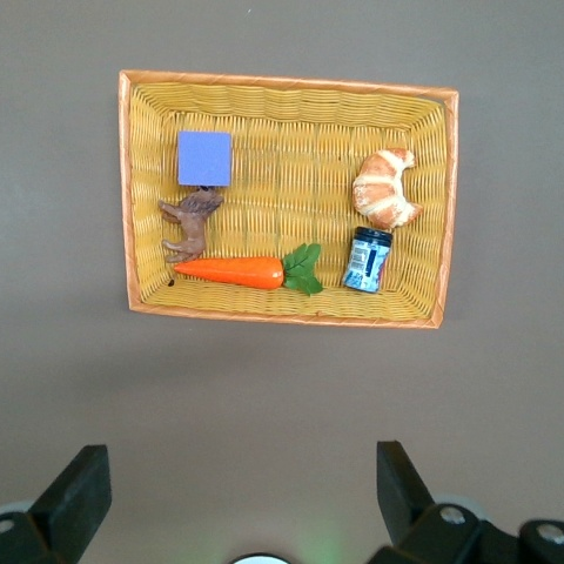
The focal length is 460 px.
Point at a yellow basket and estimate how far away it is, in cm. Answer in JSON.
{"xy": [138, 189], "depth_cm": 54.5}
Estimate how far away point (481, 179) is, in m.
0.591
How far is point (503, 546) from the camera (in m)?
0.100
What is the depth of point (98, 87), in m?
0.572
